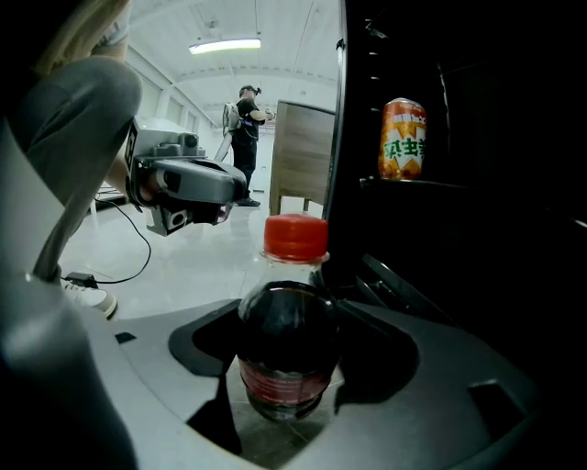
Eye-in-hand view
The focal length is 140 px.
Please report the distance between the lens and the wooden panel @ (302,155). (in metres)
approximately 0.747 metres
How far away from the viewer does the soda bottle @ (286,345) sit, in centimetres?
approximately 7.3 centimetres
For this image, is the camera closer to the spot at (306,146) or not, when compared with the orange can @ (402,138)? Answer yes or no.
no
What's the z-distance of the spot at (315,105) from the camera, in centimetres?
approximately 64.3 centimetres
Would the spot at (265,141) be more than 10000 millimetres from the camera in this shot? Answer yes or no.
no
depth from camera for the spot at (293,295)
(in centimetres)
approximately 7.8 centimetres
